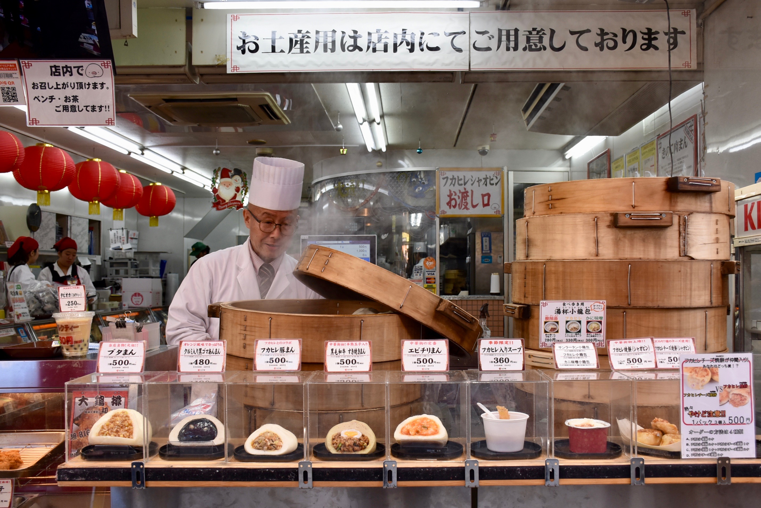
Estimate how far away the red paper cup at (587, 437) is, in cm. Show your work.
Endpoints: (565, 424), (610, 424)
Physical size ≈ 12.6 cm
Size in the image = 610 - 565 = 45 px
Focal length ≈ 500 px
Distance from the camera = focal length × physical size / size in the image = 500 × 12.6 / 45 = 140.0 cm
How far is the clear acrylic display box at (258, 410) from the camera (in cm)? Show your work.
Endpoints: (265, 373), (265, 461)
Physical size ≈ 26.2 cm
Size in the image = 461 - 373 = 88 px
Distance from the camera = focal length × physical size / size in the image = 500 × 26.2 / 88 = 148.9 cm
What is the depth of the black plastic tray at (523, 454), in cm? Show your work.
Endpoints: (471, 449), (541, 451)
Physical size ≈ 19.7 cm
Size in the image = √((541 - 471)² + (451 - 449)²) = 70 px
Distance from the camera = focal length × physical size / size in the image = 500 × 19.7 / 70 = 140.7 cm
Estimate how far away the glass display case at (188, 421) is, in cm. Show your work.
Endpoints: (143, 411), (228, 411)
Physical size ≈ 24.8 cm
Size in the image = 228 - 143 = 85 px
Distance from the camera = focal length × physical size / size in the image = 500 × 24.8 / 85 = 145.9 cm
